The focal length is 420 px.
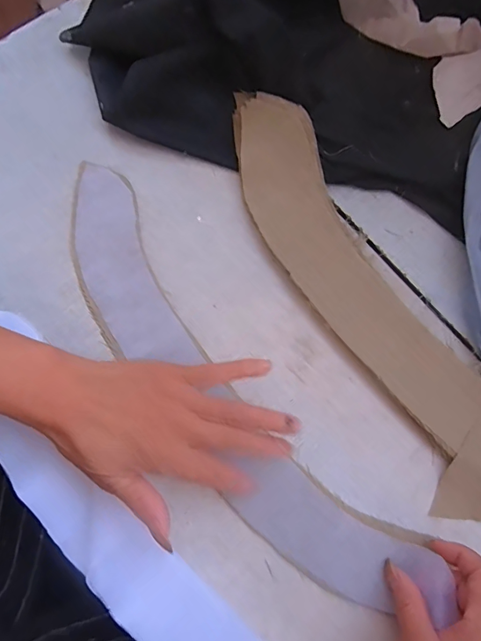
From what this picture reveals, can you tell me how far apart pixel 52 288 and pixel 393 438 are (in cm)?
30.3

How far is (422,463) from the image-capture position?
312 mm

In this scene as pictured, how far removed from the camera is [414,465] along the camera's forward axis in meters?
0.312

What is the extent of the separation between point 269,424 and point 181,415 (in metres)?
0.060

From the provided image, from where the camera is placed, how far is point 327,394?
0.331 meters

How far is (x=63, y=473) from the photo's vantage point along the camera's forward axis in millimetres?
298

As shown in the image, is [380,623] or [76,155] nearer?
[380,623]

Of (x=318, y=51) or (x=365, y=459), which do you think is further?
(x=318, y=51)

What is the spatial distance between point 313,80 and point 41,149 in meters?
0.251

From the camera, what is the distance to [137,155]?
15.65 inches

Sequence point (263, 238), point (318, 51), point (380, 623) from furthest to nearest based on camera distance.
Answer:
point (318, 51) → point (263, 238) → point (380, 623)

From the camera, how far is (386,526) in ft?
0.981

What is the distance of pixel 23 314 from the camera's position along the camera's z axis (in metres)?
0.353

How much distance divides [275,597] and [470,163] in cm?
39.1

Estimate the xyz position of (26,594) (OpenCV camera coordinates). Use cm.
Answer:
(-17.2, 22.1, 32.9)

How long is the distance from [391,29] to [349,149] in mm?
128

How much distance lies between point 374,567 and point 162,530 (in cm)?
16.2

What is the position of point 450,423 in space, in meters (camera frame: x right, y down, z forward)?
(0.163, 0.080, 0.310)

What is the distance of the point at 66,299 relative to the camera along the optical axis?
35.4cm

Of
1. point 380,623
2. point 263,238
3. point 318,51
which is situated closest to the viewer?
point 380,623

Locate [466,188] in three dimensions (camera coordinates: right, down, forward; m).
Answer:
(0.197, -0.114, 0.363)

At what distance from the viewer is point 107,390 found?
0.266 m

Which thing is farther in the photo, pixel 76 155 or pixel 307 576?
pixel 76 155
